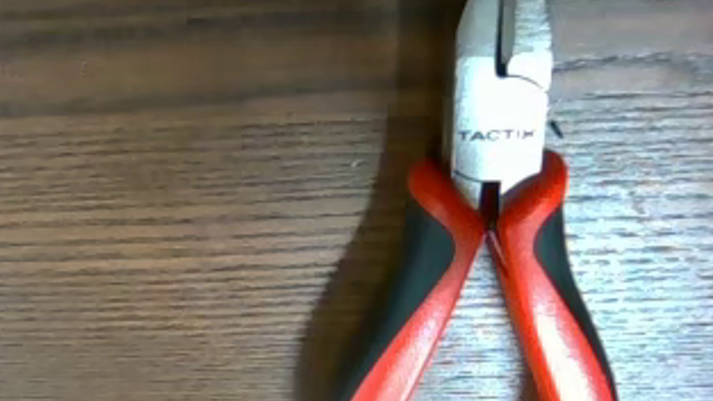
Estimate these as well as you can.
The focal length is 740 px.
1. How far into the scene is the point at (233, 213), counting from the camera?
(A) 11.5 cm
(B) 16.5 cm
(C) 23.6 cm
(A) 11.5 cm
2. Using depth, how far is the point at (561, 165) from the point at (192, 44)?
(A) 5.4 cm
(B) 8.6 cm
(A) 5.4 cm
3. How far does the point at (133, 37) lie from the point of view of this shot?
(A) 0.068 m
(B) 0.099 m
(B) 0.099 m
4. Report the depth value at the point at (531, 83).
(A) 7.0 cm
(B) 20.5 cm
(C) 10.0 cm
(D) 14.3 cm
(C) 10.0 cm
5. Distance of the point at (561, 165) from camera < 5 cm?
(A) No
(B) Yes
(A) No
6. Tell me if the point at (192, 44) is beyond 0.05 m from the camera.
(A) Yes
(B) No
(A) Yes
